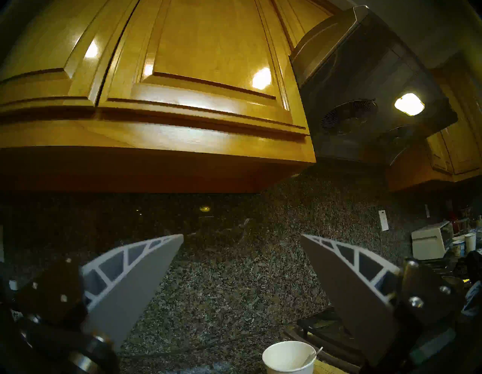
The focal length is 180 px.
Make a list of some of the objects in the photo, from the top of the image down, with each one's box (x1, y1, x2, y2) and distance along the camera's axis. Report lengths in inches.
- wooden kitchen cabinet: [99, 0, 309, 136]; 14.2 in
- wooden kitchen cabinet: [274, 0, 339, 50]; 21.3 in
- stainless steel range hood: [290, 6, 457, 164]; 16.0 in
- white wall outlet: [378, 210, 389, 231]; 35.8 in
- black gas stove: [285, 307, 365, 373]; 17.4 in
- white paper cup: [262, 341, 316, 374]; 11.0 in

